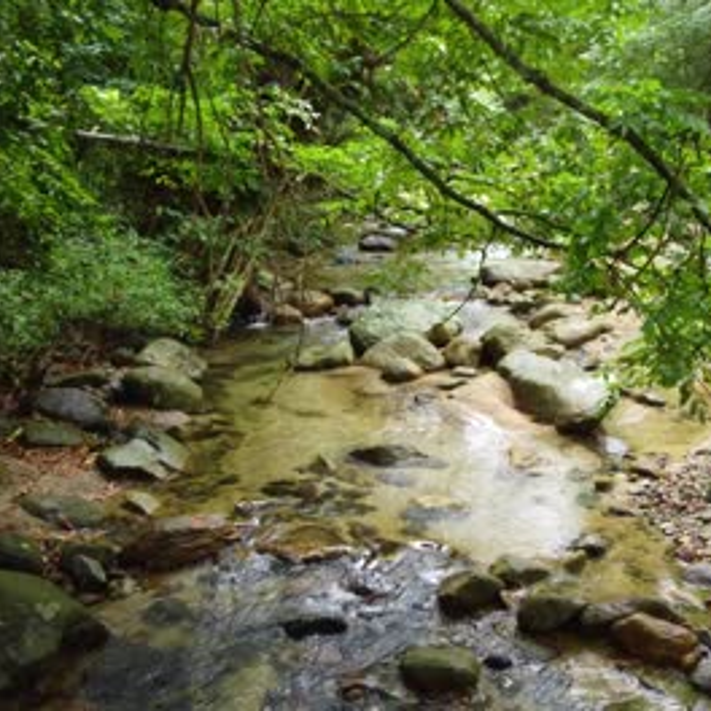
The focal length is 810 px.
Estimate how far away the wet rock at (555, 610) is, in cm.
461.5
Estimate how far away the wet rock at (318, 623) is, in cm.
470.7
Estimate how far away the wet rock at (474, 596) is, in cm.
484.8
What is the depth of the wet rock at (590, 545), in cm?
562.1
